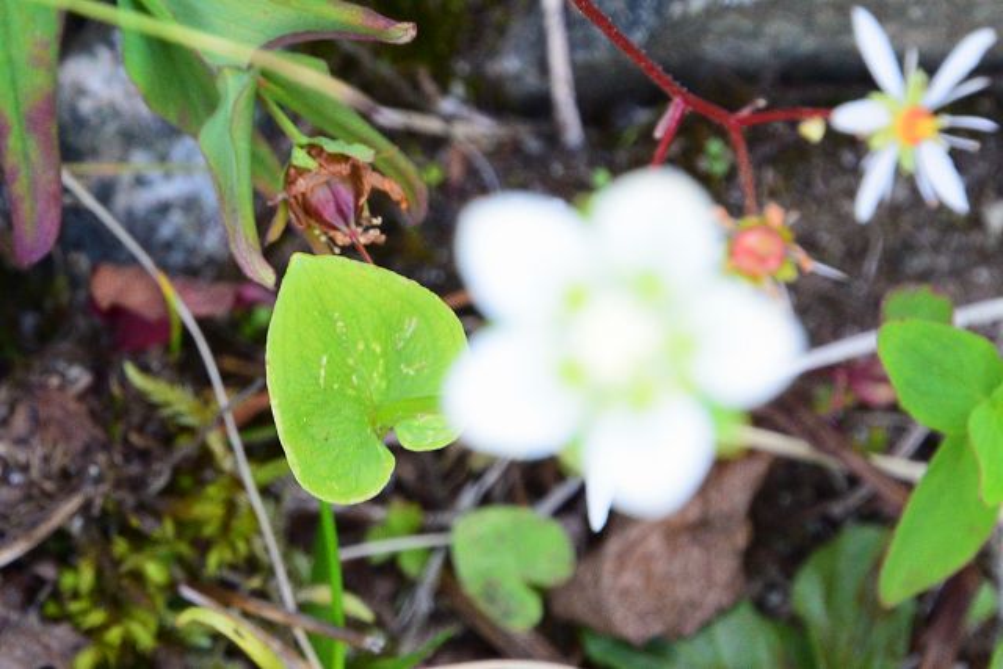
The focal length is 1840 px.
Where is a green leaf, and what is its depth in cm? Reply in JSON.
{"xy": [354, 373], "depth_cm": 16.2}
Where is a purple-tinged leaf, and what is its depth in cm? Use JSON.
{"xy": [235, 168], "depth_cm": 16.5}
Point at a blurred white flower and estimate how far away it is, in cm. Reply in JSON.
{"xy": [613, 337], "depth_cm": 14.3}
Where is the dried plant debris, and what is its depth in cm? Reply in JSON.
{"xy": [669, 564], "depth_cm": 20.5}
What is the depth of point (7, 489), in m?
0.186
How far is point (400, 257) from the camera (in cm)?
21.2
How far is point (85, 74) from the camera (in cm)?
19.8
